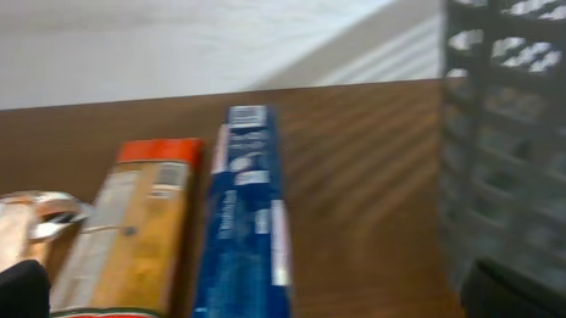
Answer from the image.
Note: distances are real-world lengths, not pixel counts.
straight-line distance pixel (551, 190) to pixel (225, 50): 48.5 centimeters
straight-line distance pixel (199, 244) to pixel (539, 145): 26.2 centimeters
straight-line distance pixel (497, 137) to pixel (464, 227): 7.2 centimeters
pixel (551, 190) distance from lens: 18.7 centimeters
